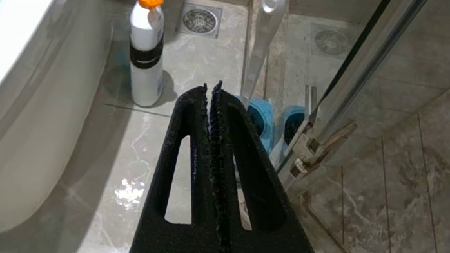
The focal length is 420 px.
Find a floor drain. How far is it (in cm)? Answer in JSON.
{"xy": [200, 16], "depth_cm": 101.8}
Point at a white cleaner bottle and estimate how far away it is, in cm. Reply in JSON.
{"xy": [146, 16], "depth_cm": 67.1}
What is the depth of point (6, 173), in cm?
61.2
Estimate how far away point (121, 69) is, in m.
0.92
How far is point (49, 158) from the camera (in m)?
0.72
